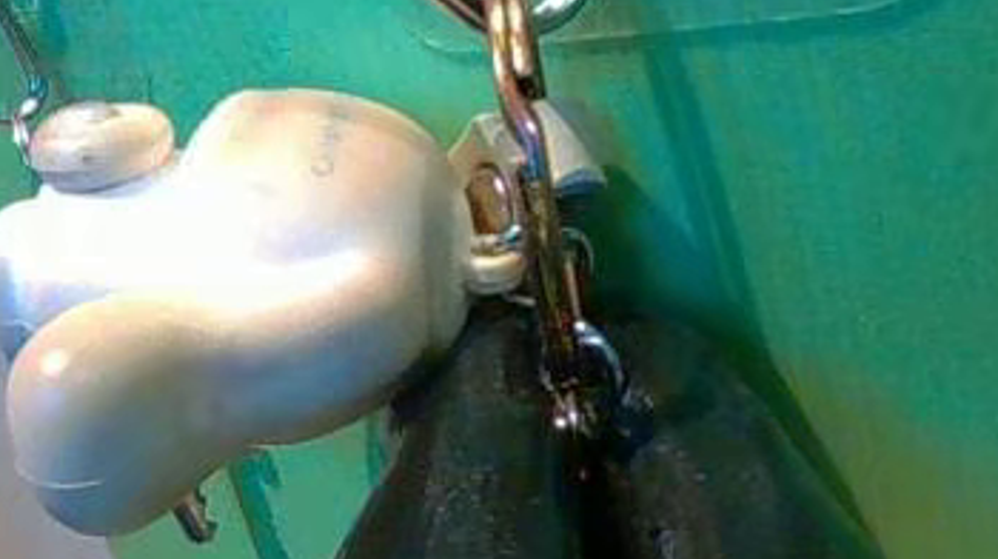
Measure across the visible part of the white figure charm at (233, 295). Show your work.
Physical size ~ 3.8 cm
Opposite edges: (2, 344), (468, 246)
Apparent size = sqrt((468 - 2)**2 + (344 - 246)**2) = 476 px
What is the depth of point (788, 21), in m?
0.083
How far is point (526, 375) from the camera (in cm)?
8.6
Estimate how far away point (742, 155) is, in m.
0.091
